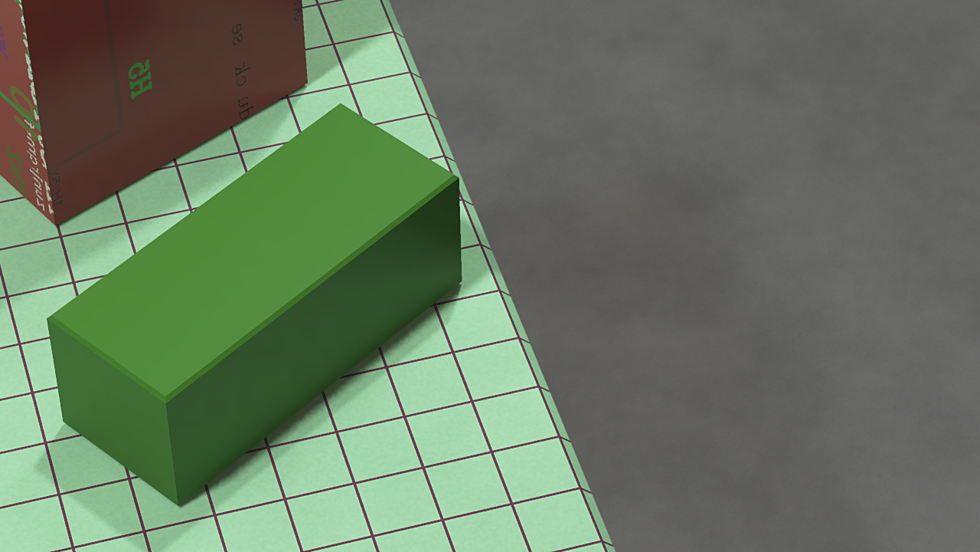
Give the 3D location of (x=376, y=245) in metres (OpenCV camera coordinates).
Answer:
(-0.020, -0.005, 0.570)

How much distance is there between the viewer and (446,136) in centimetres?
161.0

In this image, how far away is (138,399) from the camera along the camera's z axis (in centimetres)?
55.0

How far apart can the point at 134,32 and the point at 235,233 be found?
0.159ft

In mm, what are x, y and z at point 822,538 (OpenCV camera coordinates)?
(145, 114, 1429)

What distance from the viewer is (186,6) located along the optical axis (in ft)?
1.969

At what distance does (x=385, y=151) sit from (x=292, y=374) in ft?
0.146

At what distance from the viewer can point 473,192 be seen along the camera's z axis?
1582mm

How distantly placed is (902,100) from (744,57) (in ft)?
0.271

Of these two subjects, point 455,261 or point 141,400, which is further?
point 455,261

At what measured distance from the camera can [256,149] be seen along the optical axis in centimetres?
62.5

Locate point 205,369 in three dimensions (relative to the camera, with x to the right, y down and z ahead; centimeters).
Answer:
(-4.7, 1.6, 54.8)

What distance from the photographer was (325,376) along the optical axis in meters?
0.578

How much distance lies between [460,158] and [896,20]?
0.791 ft

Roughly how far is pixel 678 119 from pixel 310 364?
1.055 meters

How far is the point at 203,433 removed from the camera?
557 millimetres

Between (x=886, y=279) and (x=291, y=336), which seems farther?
(x=886, y=279)

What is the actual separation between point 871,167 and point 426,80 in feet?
0.741

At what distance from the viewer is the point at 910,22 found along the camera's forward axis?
166.4cm

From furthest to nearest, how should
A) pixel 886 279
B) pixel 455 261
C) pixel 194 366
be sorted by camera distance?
pixel 886 279, pixel 455 261, pixel 194 366

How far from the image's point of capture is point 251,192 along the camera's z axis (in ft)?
1.893

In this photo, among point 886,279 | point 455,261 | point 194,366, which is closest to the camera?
point 194,366
